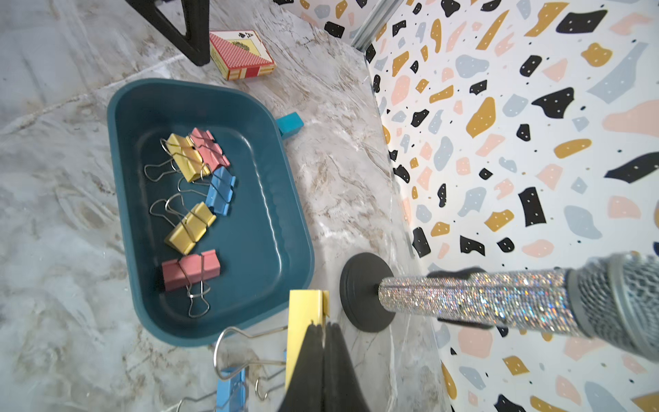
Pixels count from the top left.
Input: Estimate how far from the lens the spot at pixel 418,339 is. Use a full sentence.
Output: The camera is separated from the spot at pixel 418,339 by 40.6 centimeters.
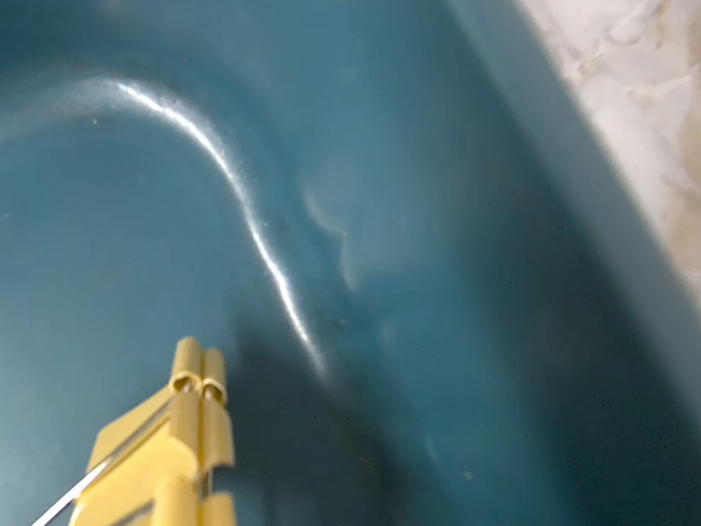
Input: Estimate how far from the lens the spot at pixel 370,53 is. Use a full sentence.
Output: The camera is separated from the spot at pixel 370,53 by 6.7 centimeters.
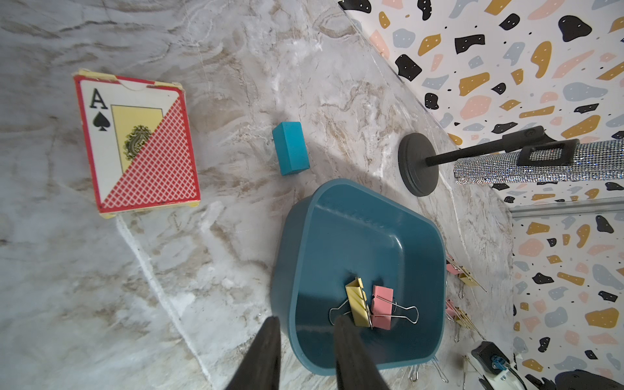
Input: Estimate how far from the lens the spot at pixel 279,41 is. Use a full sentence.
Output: The camera is separated from the spot at pixel 279,41 by 27.2 centimeters.
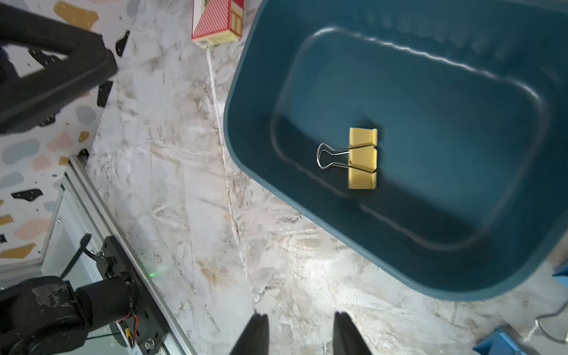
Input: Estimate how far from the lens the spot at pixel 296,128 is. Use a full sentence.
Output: The camera is separated from the spot at pixel 296,128 by 26.4 centimeters.
